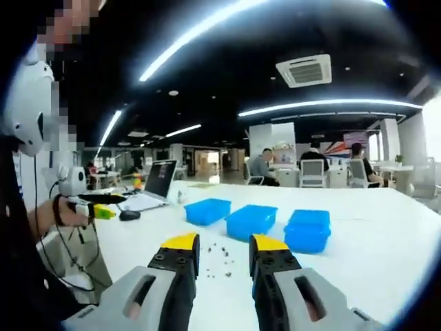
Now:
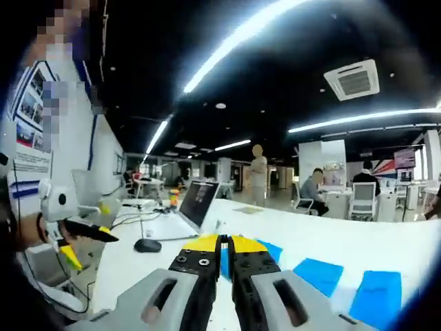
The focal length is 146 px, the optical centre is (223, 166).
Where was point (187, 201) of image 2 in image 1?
[151, 180]
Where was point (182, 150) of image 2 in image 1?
[135, 139]
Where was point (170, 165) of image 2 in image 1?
[123, 156]
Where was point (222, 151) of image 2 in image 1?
[174, 137]
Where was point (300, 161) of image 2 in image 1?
[250, 143]
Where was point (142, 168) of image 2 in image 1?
[96, 162]
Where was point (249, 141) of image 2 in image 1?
[200, 125]
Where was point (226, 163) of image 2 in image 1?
[178, 148]
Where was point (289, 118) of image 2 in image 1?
[240, 103]
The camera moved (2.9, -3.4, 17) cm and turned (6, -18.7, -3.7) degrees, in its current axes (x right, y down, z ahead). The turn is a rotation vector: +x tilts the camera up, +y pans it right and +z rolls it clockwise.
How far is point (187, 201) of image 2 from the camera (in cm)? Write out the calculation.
Match in image 1: (151, 180)
Lens distortion: too large to triangulate
Depth by eye ≈ 81.8 cm
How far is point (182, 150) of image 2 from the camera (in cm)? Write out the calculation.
Match in image 1: (135, 139)
Lens distortion: too large to triangulate
Depth by eye ≈ 541.0 cm
